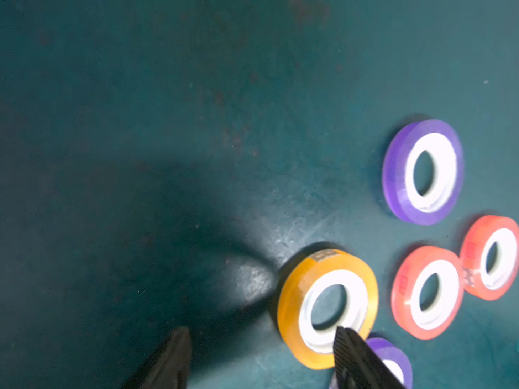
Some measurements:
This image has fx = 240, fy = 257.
claw tip to the purple roll at pixel (431, 137) distance	12.5 centimetres
